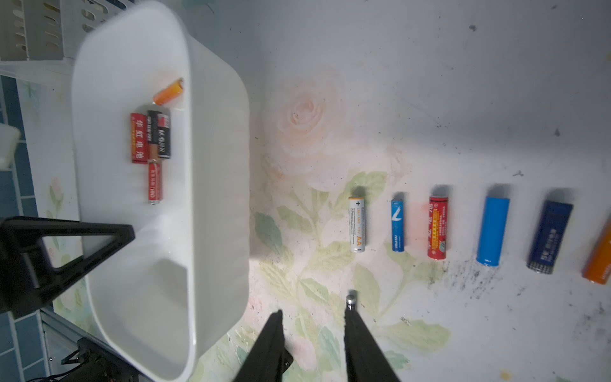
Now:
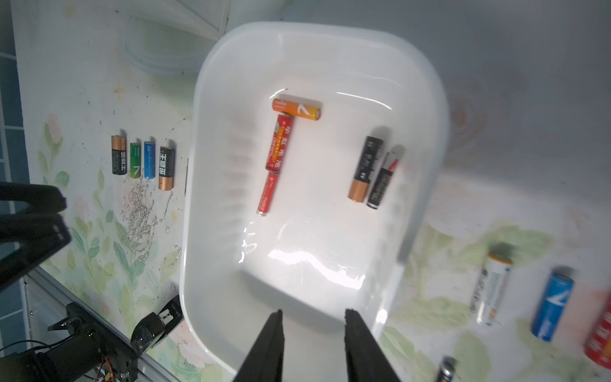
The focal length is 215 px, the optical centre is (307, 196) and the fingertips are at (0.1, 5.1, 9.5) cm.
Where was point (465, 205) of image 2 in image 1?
[329, 166]
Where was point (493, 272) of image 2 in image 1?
[351, 208]
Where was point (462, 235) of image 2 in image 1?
[333, 188]
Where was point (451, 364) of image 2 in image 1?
[353, 295]
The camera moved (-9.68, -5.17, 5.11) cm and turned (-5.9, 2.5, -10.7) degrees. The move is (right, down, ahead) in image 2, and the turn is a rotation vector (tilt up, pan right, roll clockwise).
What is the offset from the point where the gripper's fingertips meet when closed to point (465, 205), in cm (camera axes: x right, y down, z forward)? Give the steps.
In image 1: (329, 166)
Lens distortion: small
Corrected for the turn = (329, 166) rotated by (5.9, -2.5, 10.7) degrees = (327, 147)
Parallax in x = 327 - 465 = -138 px
Pixels from centre = 327 - 307 = 20 px
Depth = (focal length × move right - pixels from centre × move ahead) / parallax = (215 × (-9.68) - 20 × 5.11) / (-138) = (-2081.2 - 102.2) / (-138) = -2183.4 / (-138) = 15.8 cm
Right of the camera = (x - centre x) × depth / focal length = (465 - 307) × 15.8 / 215 = 11.6 cm
Down from the camera = (y - centre y) × depth / focal length = (205 - 196) × 15.8 / 215 = 0.7 cm
From the fingertips = (right, down, depth) - fingertips = (11.6, 0.7, 15.8) - (0.1, 5.1, 9.5) = (11.5, -4.4, 6.3) cm
Between the fingers? no
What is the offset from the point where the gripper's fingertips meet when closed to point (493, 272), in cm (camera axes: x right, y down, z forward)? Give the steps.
In image 1: (351, 208)
Lens distortion: small
Corrected for the turn = (351, 208) rotated by (5.9, -2.5, 10.7) degrees = (340, 193)
Parallax in x = 340 - 493 = -153 px
Pixels from centre = 340 - 307 = 33 px
Depth = (focal length × move right - pixels from centre × move ahead) / parallax = (215 × (-9.68) - 33 × 5.11) / (-153) = (-2081.2 - 168.63) / (-153) = -2249.83 / (-153) = 14.7 cm
Right of the camera ≈ 12.8 cm
Down from the camera ≈ 4.9 cm
From the fingertips = (right, down, depth) - fingertips = (12.8, 4.9, 14.7) - (0.1, 5.1, 9.5) = (12.7, -0.2, 5.2) cm
Between the fingers? no
